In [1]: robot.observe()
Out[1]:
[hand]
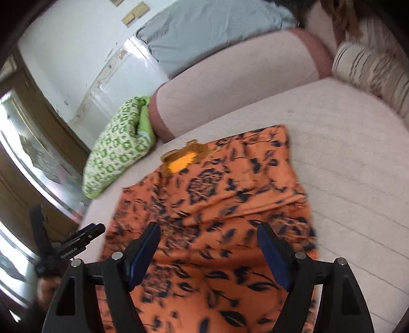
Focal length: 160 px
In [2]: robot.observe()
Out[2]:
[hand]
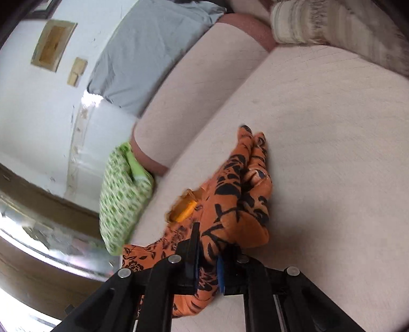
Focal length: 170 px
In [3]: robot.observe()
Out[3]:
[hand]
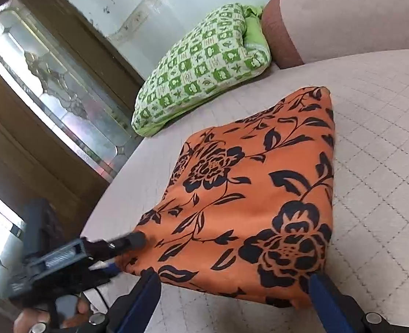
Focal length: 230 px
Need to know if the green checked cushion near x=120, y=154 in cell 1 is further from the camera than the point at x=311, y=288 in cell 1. yes
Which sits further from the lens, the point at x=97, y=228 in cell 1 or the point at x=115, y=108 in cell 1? The point at x=115, y=108 in cell 1, by depth.
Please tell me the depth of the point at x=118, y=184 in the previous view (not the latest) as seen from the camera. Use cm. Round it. It's 66 cm away.
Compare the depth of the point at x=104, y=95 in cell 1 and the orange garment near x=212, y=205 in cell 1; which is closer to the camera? The orange garment near x=212, y=205 in cell 1.
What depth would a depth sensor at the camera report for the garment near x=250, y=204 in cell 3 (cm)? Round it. That's 19 cm.
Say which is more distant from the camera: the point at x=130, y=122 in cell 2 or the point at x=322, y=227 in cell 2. The more distant is the point at x=130, y=122 in cell 2.
